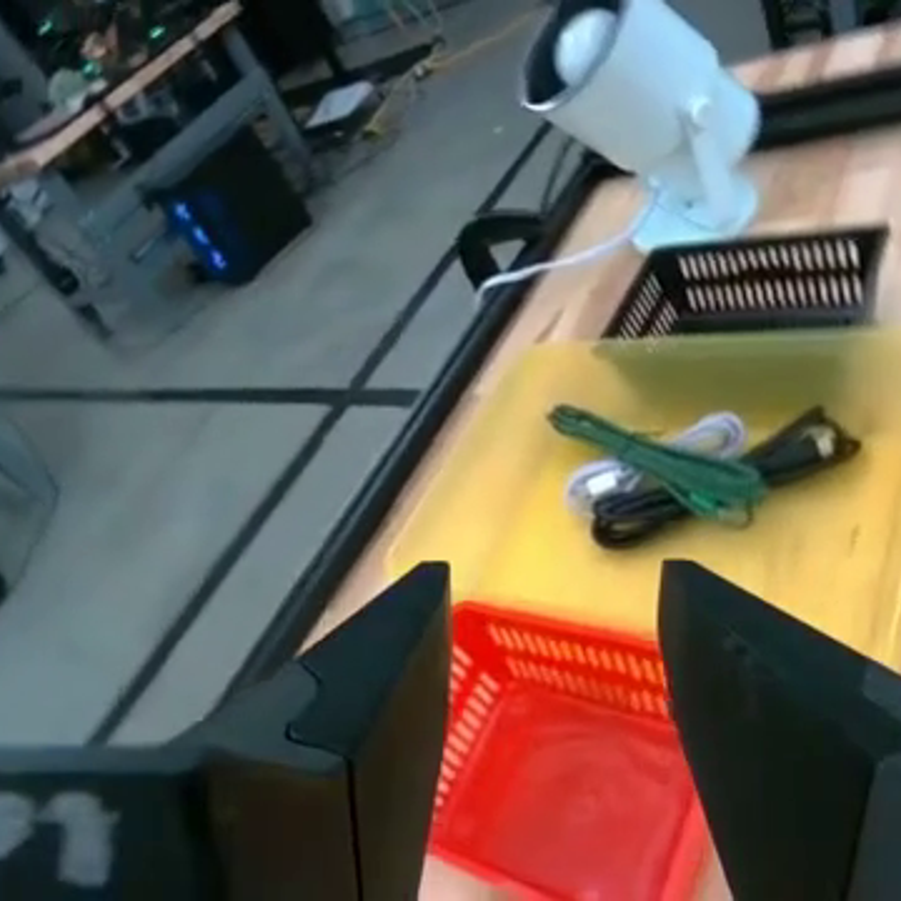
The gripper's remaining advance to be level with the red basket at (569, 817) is 19 centimetres.
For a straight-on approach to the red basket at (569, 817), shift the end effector 2 centimetres right and 22 centimetres down.
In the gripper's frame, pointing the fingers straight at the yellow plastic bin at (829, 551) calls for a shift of 16 centimetres right and 12 centimetres down.
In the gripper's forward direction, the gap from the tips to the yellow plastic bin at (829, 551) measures 26 centimetres.
